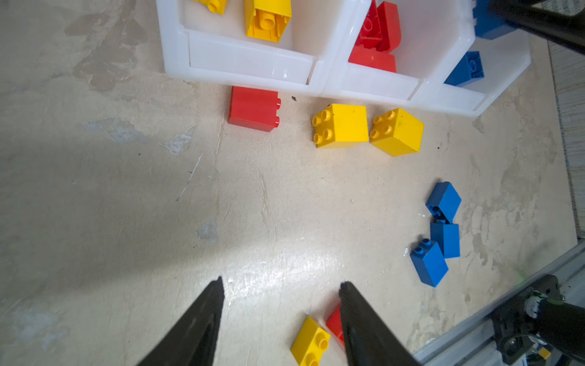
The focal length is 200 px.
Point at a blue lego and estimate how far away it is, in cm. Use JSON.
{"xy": [427, 258], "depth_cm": 23.1}
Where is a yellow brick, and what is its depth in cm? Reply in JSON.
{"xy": [397, 132], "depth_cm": 20.4}
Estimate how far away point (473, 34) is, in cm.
18.2
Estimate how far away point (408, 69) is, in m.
0.214
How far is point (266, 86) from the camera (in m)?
0.156
